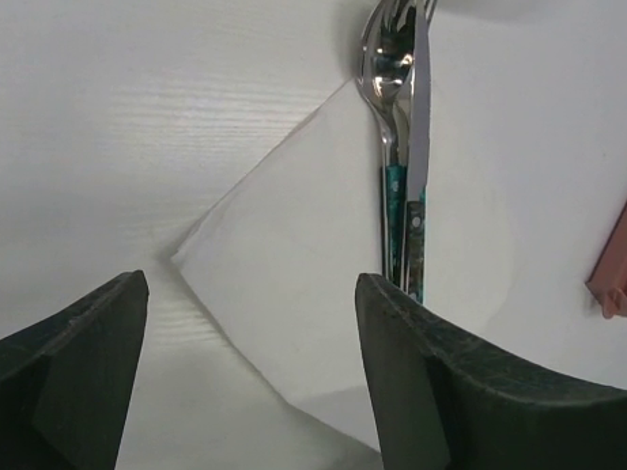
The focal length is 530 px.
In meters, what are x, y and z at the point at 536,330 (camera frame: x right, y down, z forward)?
(0.173, 0.075, 0.429)

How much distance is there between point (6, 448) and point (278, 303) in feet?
0.73

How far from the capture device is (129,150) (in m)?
0.24

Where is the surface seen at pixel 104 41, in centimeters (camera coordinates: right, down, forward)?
(-9.3, -8.6, 22.8)

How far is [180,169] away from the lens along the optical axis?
0.835 ft

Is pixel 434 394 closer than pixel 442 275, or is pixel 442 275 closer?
pixel 434 394

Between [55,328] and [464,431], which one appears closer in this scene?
[464,431]

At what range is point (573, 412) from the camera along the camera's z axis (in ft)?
0.15

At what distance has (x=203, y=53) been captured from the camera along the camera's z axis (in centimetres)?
25.4

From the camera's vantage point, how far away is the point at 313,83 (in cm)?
29.1

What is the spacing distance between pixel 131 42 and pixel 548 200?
32.7 centimetres

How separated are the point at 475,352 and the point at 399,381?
0.071ft

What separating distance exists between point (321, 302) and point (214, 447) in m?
0.10

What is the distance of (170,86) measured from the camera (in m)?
0.25

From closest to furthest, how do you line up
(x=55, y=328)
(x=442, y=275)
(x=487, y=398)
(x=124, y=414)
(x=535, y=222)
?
(x=487, y=398)
(x=55, y=328)
(x=124, y=414)
(x=442, y=275)
(x=535, y=222)

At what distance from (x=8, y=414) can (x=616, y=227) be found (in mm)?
504

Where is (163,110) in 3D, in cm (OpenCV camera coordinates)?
(-7.1, -5.9, 24.7)

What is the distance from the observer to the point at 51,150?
0.22m

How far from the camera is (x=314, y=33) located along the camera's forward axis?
0.944 ft

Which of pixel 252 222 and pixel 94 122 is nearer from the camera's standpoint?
pixel 94 122

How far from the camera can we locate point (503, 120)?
0.38 meters

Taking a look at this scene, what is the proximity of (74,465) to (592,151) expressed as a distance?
454 millimetres

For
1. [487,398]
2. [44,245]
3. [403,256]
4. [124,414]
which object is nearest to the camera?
[487,398]
